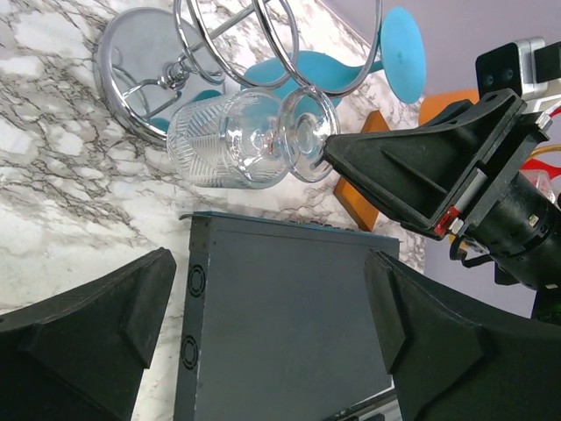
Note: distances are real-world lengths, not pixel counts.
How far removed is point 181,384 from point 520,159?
1.284 feet

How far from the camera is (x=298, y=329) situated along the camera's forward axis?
480 mm

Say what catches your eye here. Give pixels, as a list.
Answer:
- chrome wire stand (123, 53)

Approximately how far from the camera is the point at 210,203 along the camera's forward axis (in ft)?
1.42

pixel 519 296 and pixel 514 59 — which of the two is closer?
pixel 514 59

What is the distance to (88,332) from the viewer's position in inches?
3.41

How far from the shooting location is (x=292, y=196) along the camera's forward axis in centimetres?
53.5

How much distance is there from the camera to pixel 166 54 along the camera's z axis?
0.37 m

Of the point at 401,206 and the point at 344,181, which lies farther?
the point at 344,181

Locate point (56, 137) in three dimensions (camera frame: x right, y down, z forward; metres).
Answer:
(-0.209, -0.071, 0.314)

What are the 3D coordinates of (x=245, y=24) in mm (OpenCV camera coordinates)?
(-52, -262, 470)

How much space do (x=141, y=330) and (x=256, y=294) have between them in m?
0.31

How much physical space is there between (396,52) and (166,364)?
0.39 meters

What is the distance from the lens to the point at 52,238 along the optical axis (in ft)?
1.02

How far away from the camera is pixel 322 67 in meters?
0.32

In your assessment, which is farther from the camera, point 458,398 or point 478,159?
point 478,159

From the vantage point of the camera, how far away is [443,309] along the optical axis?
0.272 ft

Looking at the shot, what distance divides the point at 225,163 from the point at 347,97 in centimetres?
48.8
